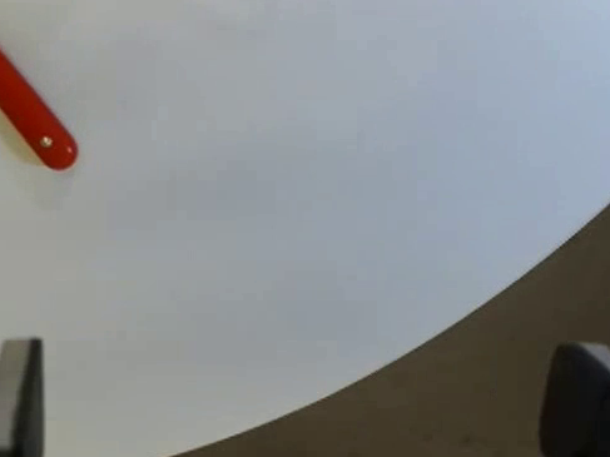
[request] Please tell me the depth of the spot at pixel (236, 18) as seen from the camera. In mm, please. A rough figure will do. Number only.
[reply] 400
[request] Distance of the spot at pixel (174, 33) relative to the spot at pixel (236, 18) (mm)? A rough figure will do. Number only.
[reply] 27
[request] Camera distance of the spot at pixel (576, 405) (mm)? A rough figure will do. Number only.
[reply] 162
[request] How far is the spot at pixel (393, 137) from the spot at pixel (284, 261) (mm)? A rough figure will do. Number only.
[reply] 76
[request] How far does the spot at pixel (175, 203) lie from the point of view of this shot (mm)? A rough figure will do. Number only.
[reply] 427
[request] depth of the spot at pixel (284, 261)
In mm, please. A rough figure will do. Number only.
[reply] 445
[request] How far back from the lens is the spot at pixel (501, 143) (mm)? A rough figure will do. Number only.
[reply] 436
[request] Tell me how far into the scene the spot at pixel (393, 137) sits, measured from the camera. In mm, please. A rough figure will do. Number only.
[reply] 429
